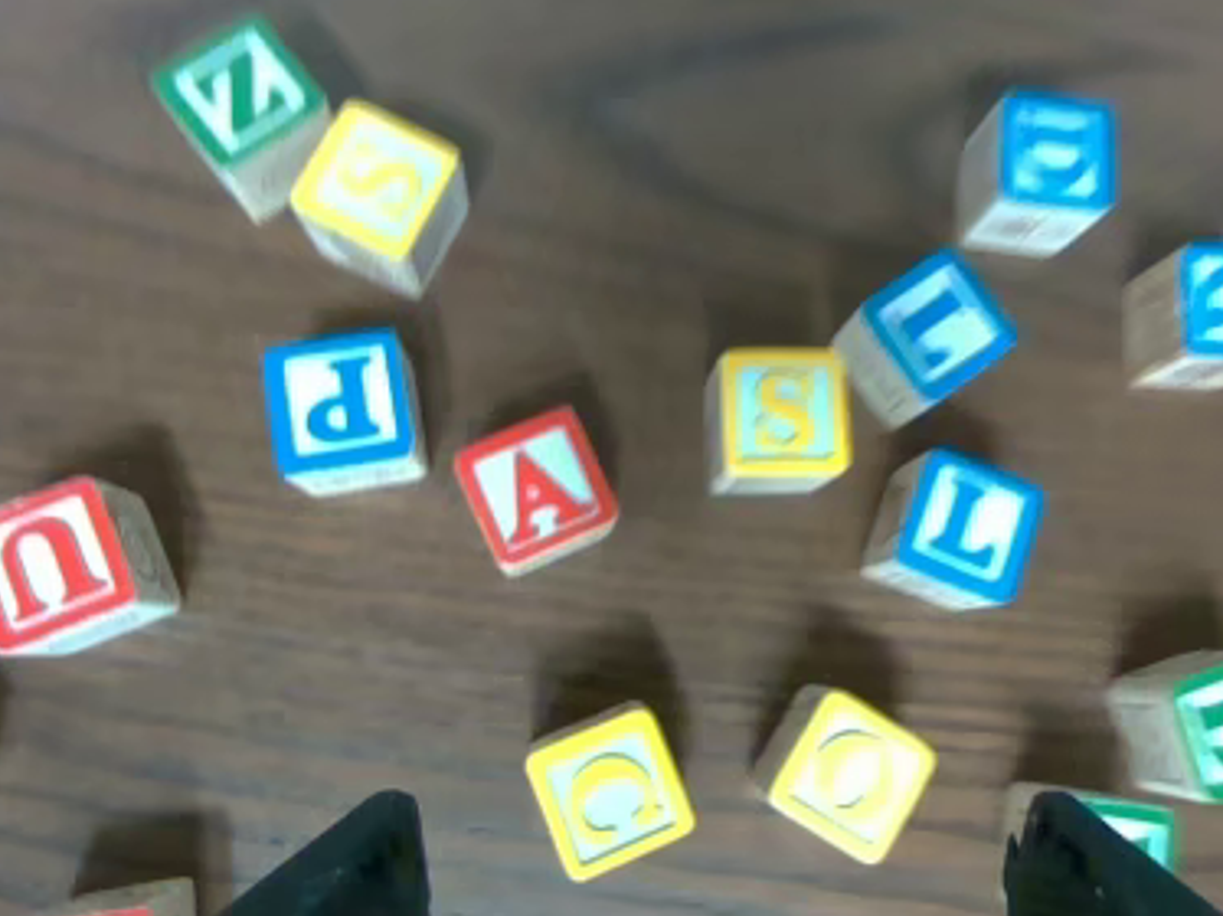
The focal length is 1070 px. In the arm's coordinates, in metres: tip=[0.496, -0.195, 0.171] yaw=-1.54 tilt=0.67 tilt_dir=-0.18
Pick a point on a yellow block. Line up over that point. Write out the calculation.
Yellow block: pixel (606, 776)
Going straight down, the gripper lands at: (596, 755)
Gap right in the picture ≈ 0.003 m
Gap up in the picture ≈ -0.005 m
Picture right, in the arm's axes = (cos(yaw), sin(yaw)) = (cos(-1.54), sin(-1.54)) = (0.031, -1.000)
Picture up, in the arm's axes = (-sin(yaw), cos(yaw)) = (1.000, 0.031)
Move = gap right × picture right + gap up × picture up = 0.003 × (0.031, -1.000) + (-0.005) × (1.000, 0.031) = (-0.005, -0.003) m
New position = tip + move = (0.496, -0.195) + (-0.005, -0.003) = (0.491, -0.198) m
Distance to move = √((-0.005)² + (-0.003)²) = 0.006 m
Lined up before moving (within 0.02 m)? 0.006 < 0.02, so yes
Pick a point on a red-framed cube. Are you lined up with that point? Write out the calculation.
Red-framed cube: pixel (531, 479)
Going straight down, the gripper lands at: (596, 755)
Gap right in the picture ≈ -0.016 m
Gap up in the picture ≈ 0.061 m
Picture right, in the arm's axes = (cos(yaw), sin(yaw)) = (cos(-1.54), sin(-1.54)) = (0.031, -1.000)
Picture up, in the arm's axes = (-sin(yaw), cos(yaw)) = (1.000, 0.031)
Move = gap right × picture right + gap up × picture up = -0.016 × (0.031, -1.000) + 0.061 × (1.000, 0.031) = (0.061, 0.018) m
New position = tip + move = (0.496, -0.195) + (0.061, 0.018) = (0.557, -0.177) m
Distance to move = √(0.061² + 0.018²) = 0.064 m
Lined up (within 0.02 m)? 0.064 ≥ 0.02, so no
